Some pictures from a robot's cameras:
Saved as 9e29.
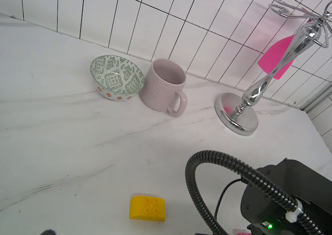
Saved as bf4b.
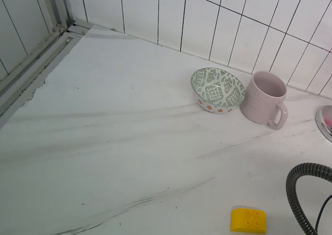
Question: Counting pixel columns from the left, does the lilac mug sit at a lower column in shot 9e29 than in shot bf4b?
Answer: Yes.

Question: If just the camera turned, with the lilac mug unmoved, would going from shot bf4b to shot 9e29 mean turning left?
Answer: No.

